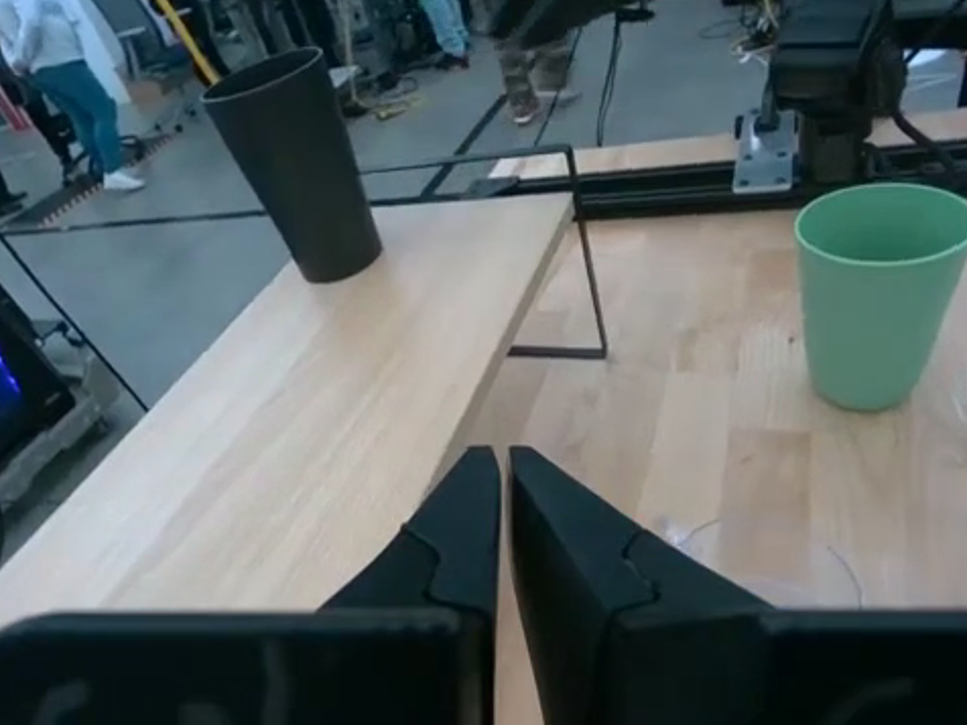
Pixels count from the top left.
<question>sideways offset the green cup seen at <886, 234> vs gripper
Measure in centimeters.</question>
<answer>right 25.5 cm</answer>
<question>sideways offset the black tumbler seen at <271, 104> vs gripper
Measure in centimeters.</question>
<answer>left 10.6 cm</answer>
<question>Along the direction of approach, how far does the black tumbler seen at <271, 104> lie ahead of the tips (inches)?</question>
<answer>11.6 in</answer>
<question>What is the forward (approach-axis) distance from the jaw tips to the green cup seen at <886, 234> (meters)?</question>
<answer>0.298 m</answer>
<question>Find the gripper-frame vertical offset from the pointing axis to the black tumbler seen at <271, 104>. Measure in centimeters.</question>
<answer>up 6.8 cm</answer>
